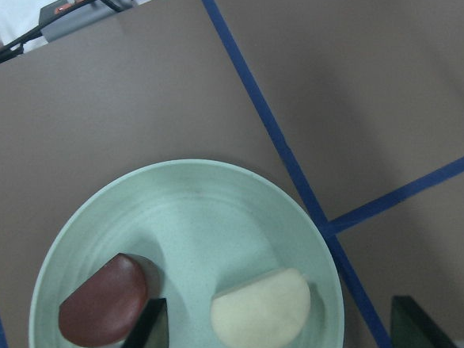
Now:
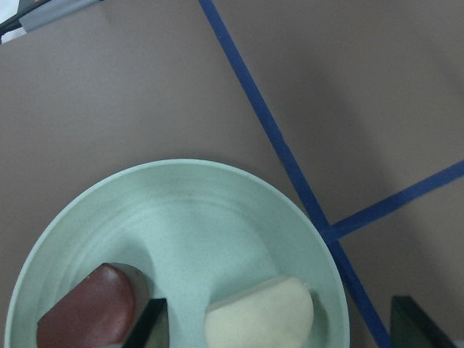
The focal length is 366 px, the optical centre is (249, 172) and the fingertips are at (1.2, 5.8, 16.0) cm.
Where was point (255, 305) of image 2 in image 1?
[256, 293]
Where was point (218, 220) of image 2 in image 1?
[225, 216]
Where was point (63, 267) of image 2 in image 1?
[82, 258]
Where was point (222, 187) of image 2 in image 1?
[228, 185]
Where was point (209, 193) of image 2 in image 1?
[216, 191]
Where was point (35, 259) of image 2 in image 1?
[56, 250]
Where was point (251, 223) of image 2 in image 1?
[255, 219]
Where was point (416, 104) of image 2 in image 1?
[416, 105]
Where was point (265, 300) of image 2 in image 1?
[266, 289]
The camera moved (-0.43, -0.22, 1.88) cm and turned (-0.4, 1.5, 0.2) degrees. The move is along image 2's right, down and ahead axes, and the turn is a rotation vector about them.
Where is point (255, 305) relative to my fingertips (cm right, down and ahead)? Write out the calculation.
Same point in image 1: (256, 293)
Lens distortion: small
Corrected for the turn = (256, 293) rotated by (0.4, -1.5, -0.2) degrees = (247, 290)
Shift in y = 290 - 305 = -15 px
Pixels from centre = 290 - 172 = 118 px
Depth = (focal length · move down - pixels from centre · move ahead) / shift = (366 · (-0.22) - 118 · 1.88) / (-15) = (-80.52 - 221.84) / (-15) = -302.36 / (-15) = 20.2 cm
Right of the camera = (x - centre x) · depth / focal length = (255 - 249) · 20.2 / 366 = 0.3 cm
Down from the camera = (y - centre y) · depth / focal length = (305 - 172) · 20.2 / 366 = 7.3 cm
From the fingertips = (right, down, depth) - fingertips = (0.3, 7.3, 20.2) - (1.2, 5.8, 16.0) = (-0.9, 1.5, 4.2) cm
Would closing now pinch that exact spot? no
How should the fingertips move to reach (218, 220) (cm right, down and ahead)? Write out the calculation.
Same point in image 1: (225, 216)
Lens distortion: small
Corrected for the turn = (225, 216) rotated by (0.4, -1.5, -0.2) degrees = (216, 214)
Shift in y = 214 - 220 = -6 px, too small to triangulate
Depth ≈ 24.6 cm
Right of the camera = (x - centre x) · depth / focal length = (218 - 249) · 24.6 / 366 = -2.1 cm
Down from the camera = (y - centre y) · depth / focal length = (220 - 172) · 24.6 / 366 = 3.2 cm
From the fingertips = (right, down, depth) - fingertips = (-2.1, 3.2, 24.6) - (1.2, 5.8, 16.0) = (-3.3, -2.6, 8.6) cm
Would closing now pinch that exact spot? no
